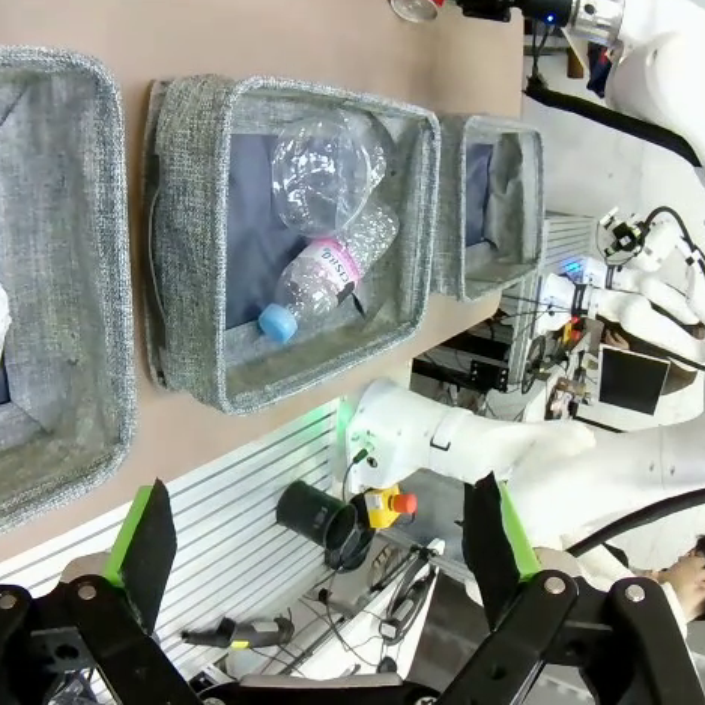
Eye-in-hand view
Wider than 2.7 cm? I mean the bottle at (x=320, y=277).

Yes.

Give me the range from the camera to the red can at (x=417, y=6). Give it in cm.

48.9 cm.

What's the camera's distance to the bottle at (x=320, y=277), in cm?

45.2 cm.

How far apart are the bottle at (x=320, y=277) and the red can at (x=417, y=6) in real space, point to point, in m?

0.325 m.

